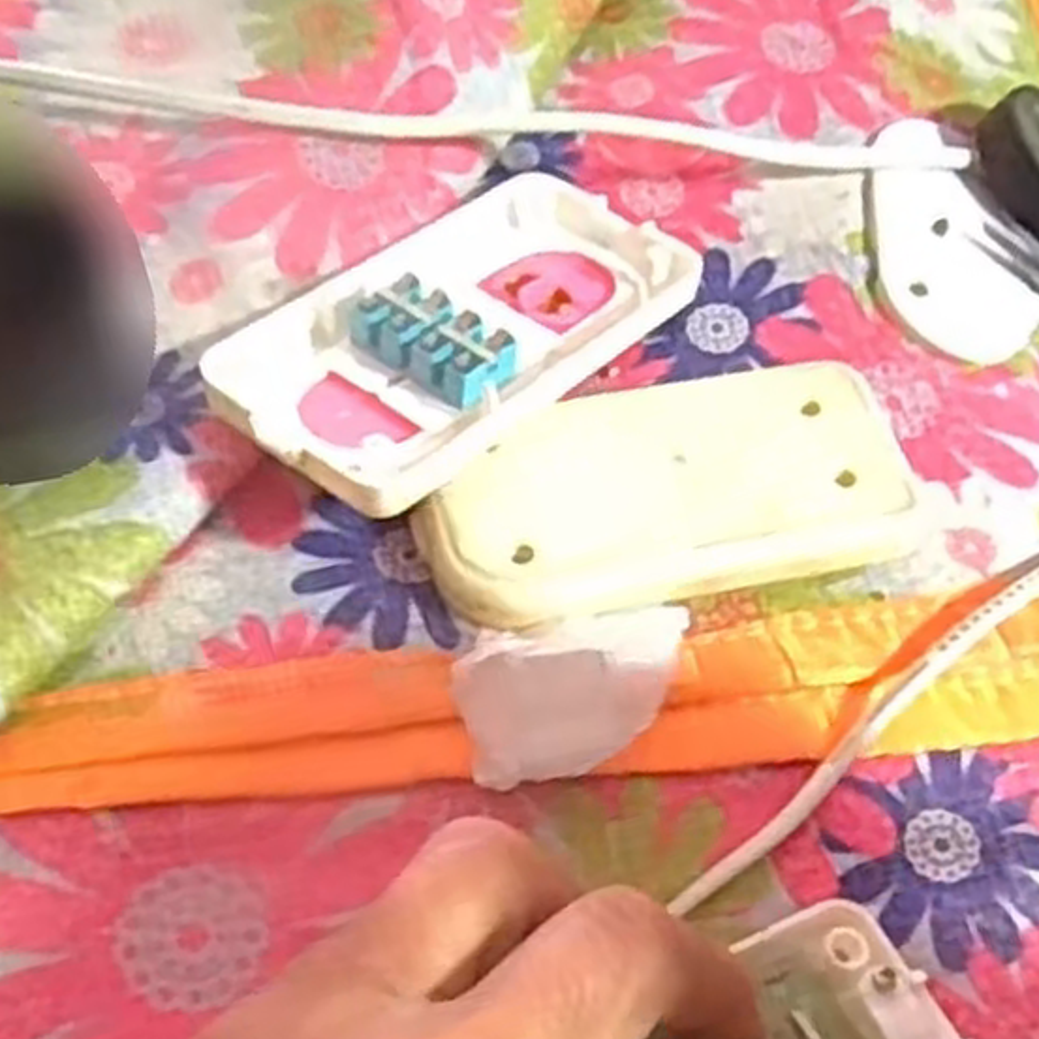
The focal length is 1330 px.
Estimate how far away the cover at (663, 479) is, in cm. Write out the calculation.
Edge pixels: (413, 536), (903, 452)
True span ≈ 11.8 cm
Apparent span = √((903 − 413)² + (536 − 452)²) = 497 px
Depth = focal length × true span / apparent span = 1330 × 11.8 / 497 = 31.6 cm
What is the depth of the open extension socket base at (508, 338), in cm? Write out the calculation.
Edge pixels: (267, 452), (651, 223)
True span ≈ 11.0 cm
Apparent span = √((651 − 267)² + (452 − 223)²) = 447 px
Depth = focal length × true span / apparent span = 1330 × 11.0 / 447 = 32.7 cm
